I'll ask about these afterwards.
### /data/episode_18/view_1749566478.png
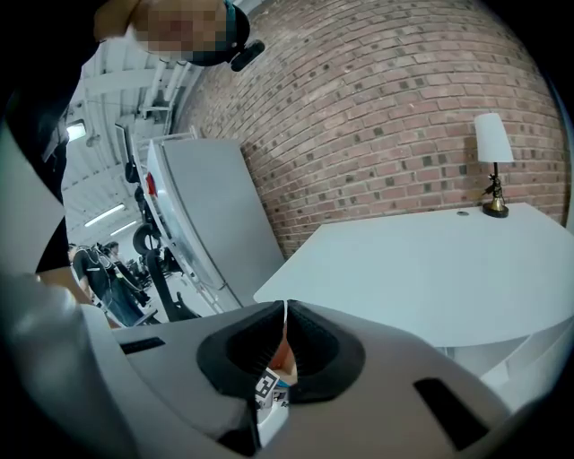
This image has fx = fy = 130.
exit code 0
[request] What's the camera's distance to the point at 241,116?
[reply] 75.4 centimetres
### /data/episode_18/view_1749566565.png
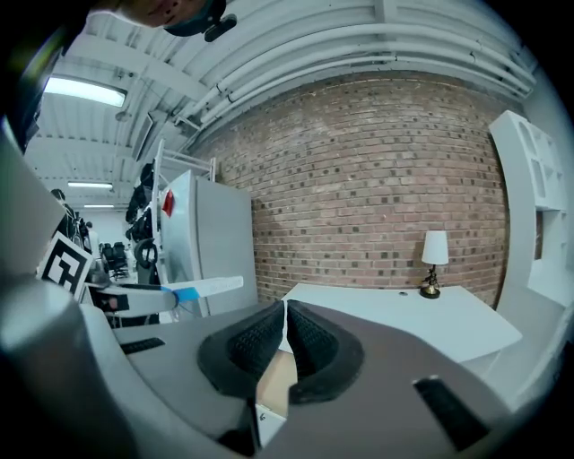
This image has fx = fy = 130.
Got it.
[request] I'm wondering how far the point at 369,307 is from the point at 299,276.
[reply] 53.4 centimetres
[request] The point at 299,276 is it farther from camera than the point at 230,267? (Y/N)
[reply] Y
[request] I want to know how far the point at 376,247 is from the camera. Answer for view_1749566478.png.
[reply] 42.9 centimetres
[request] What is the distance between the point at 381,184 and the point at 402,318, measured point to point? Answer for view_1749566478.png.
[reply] 56.9 centimetres
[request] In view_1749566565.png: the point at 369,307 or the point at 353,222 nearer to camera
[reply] the point at 369,307
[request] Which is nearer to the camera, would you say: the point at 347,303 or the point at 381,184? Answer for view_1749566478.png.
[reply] the point at 347,303
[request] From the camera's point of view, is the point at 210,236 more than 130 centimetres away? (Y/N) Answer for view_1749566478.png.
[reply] N
